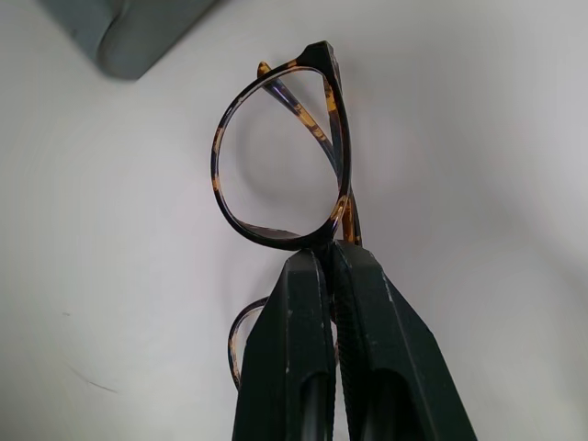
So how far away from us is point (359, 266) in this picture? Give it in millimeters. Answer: The depth is 77 millimeters.
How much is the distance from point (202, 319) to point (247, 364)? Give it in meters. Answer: I'd say 0.082 meters.
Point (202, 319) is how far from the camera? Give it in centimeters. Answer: It's about 13.8 centimeters away.
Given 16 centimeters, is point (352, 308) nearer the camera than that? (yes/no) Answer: Yes
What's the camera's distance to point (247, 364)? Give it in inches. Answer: That's 2.4 inches.
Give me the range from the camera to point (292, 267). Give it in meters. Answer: Around 0.079 meters.
